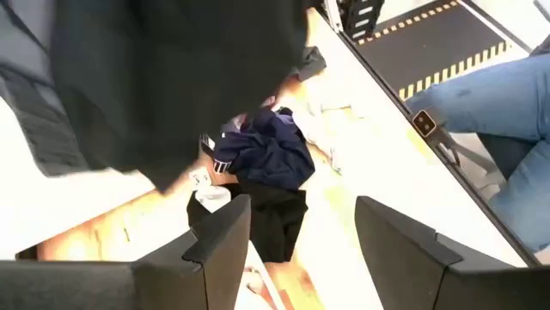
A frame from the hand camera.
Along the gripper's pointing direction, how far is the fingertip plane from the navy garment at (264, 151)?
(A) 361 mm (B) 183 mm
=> (A)
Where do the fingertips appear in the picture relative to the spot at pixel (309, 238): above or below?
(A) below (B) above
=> (B)
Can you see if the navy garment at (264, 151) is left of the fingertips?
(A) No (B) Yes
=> (B)
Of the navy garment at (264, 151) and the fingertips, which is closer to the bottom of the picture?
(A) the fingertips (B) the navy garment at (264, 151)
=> (A)
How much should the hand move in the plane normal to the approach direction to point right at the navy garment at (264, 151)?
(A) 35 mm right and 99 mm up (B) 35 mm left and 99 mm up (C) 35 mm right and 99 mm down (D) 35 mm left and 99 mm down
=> (D)
